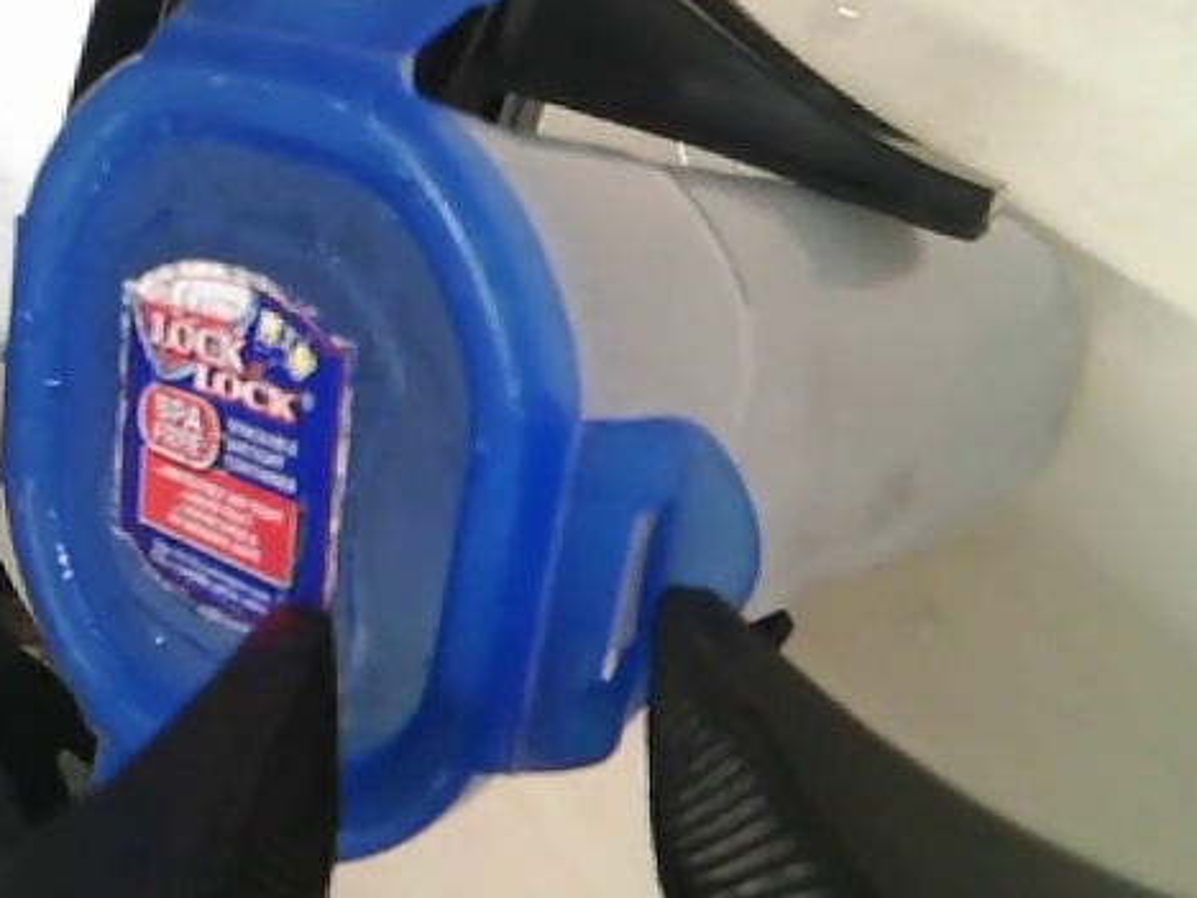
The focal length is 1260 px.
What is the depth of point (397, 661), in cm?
11.4
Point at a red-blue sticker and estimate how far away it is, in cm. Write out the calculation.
Location: (234, 382)
Endpoints: (223, 619), (242, 269)
Size in the image = √((242 - 223)² + (619 - 269)²) = 351 px
Real size ≈ 3.8 cm
Distance from the camera = focal length · real size / size in the image = 1260 · 3.8 / 351 = 13.6 cm
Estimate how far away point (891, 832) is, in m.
0.07
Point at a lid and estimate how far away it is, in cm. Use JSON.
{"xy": [213, 190], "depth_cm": 12.9}
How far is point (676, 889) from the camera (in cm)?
11.0
